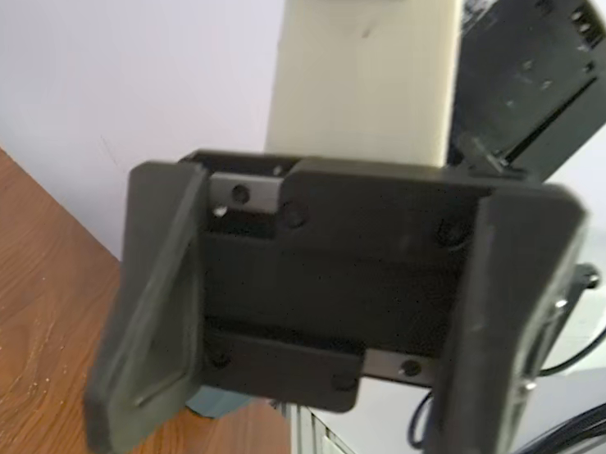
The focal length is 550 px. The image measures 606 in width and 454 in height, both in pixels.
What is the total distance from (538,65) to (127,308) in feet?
0.58

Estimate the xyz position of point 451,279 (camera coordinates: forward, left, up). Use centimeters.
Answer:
(14.9, -3.5, -1.4)

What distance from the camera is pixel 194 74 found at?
0.57 metres

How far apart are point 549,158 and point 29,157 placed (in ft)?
1.69

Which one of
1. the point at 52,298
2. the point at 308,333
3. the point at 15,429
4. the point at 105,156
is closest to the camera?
the point at 308,333

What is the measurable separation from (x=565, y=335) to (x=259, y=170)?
0.19m

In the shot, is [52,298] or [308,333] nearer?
[308,333]

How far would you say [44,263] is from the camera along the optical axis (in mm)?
473

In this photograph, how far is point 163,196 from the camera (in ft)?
0.45

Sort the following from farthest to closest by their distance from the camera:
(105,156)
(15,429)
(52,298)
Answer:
(105,156) > (52,298) > (15,429)

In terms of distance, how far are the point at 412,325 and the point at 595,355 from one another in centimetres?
18.4

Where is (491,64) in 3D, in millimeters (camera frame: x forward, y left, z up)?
(227, -61, 49)

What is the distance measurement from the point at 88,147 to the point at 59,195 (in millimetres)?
64

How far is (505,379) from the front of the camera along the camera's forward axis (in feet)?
0.34

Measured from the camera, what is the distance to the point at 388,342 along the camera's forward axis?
15.1 cm

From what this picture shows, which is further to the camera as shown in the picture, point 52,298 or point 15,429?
point 52,298

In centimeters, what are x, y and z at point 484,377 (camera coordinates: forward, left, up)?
(10.6, -3.1, -2.6)

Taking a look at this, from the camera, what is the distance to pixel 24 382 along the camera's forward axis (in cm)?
35.9

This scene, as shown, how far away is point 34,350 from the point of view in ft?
1.28

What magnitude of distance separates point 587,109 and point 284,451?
0.45 m

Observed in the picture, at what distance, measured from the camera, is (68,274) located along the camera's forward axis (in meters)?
0.49

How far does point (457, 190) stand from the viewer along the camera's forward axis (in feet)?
0.47

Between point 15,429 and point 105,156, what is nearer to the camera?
point 15,429
